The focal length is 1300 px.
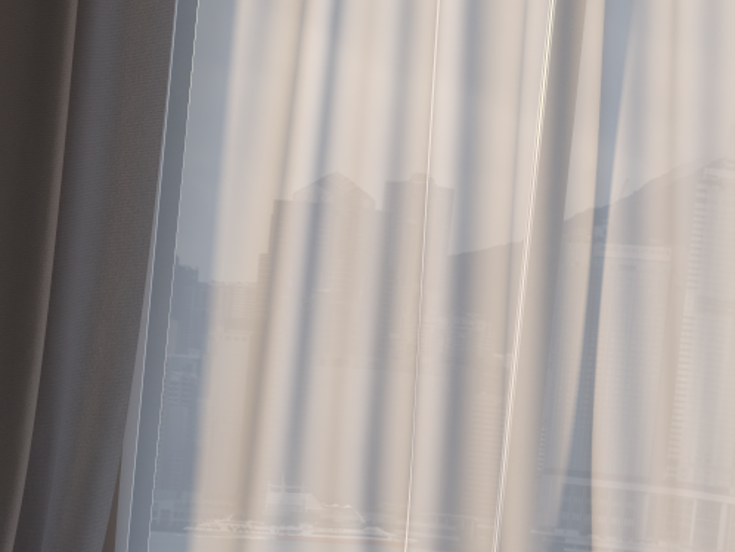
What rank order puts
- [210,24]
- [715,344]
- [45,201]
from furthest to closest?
1. [715,344]
2. [210,24]
3. [45,201]

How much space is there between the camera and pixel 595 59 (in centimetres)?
266

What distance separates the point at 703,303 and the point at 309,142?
3.02 ft

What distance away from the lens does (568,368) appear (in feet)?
8.92

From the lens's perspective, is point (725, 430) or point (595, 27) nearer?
point (595, 27)

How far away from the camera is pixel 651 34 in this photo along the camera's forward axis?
2.69m

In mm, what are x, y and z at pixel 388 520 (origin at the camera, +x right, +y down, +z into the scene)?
(46, 496, 2692)

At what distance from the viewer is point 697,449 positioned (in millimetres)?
2844

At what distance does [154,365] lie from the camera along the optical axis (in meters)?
2.66

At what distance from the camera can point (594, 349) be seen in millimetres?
2793

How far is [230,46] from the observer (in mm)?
2611

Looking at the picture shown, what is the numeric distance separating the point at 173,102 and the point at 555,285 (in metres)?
0.85

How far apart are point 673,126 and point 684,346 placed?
0.49 metres

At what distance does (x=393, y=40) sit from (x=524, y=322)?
2.17 feet

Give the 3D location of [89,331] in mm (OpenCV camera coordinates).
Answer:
(-498, 99, 2513)

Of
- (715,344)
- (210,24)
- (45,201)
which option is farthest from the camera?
(715,344)

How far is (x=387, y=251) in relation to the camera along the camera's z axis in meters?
2.67

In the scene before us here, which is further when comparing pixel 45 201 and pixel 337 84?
pixel 337 84

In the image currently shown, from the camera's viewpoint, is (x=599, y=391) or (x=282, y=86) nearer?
(x=282, y=86)

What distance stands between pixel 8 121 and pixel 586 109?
1.10 metres

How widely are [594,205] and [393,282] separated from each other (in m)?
0.45

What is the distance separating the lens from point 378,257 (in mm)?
2684

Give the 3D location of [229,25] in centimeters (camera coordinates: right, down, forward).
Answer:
(-26, -49, 261)
